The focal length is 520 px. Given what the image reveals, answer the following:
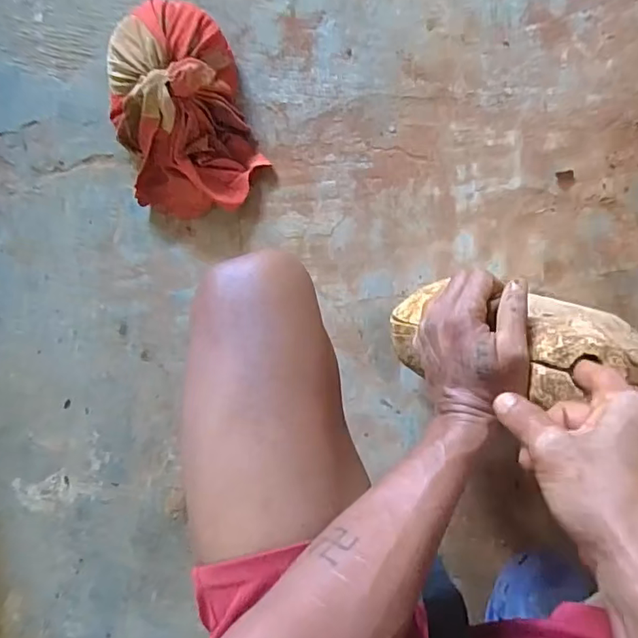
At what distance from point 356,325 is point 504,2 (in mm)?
436

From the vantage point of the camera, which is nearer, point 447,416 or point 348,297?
point 447,416

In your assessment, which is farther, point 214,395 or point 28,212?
point 28,212

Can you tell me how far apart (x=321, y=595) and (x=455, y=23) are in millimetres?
642

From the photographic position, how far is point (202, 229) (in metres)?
0.692

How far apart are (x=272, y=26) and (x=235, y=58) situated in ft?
0.209

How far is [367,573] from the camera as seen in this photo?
1.054 feet

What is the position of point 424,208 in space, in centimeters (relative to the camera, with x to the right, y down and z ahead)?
(13.4, -13.9, 65.1)

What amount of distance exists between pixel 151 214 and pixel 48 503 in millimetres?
427

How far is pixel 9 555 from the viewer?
0.748 metres

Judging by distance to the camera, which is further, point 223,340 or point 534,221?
point 534,221

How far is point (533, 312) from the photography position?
437 mm

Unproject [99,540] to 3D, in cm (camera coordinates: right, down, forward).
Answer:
(-30.9, 31.2, 73.2)

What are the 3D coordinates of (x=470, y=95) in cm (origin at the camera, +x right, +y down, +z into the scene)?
(18.8, -27.7, 63.5)

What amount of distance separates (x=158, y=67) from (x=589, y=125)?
520mm

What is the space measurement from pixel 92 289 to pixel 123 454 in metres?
0.230

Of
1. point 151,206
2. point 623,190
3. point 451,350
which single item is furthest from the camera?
point 151,206

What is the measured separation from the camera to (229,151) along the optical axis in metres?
0.666

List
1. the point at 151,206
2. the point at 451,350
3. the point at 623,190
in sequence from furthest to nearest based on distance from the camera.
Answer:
1. the point at 151,206
2. the point at 623,190
3. the point at 451,350

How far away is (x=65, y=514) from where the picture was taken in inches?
28.62

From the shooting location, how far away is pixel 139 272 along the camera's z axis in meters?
0.702

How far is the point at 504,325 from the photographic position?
0.401 meters

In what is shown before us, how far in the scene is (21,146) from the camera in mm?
708
